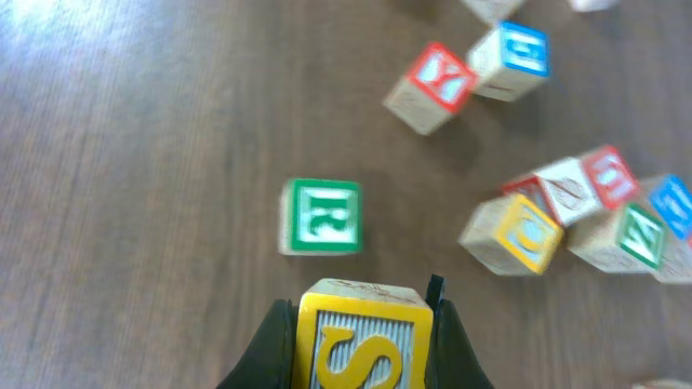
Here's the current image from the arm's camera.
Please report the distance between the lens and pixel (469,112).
21.6 centimetres
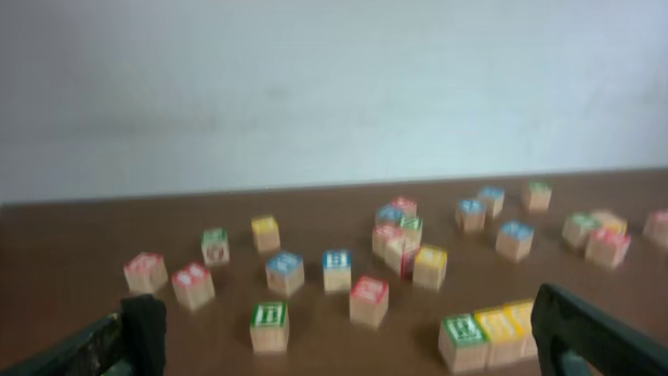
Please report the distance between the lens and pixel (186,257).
46.0 centimetres
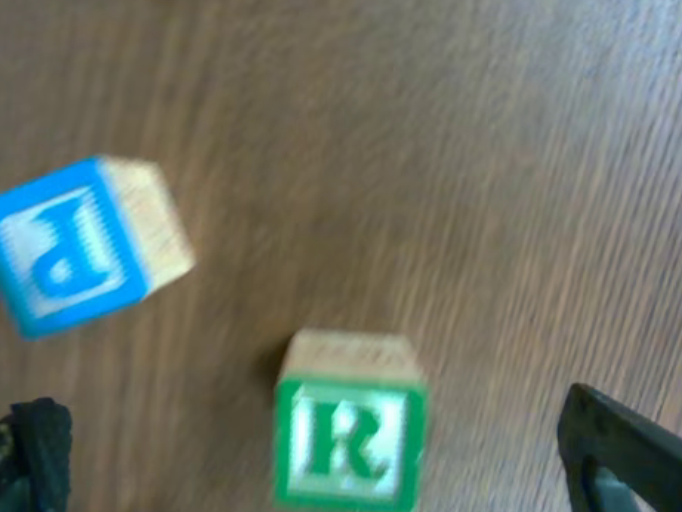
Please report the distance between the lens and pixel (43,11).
11.8 centimetres
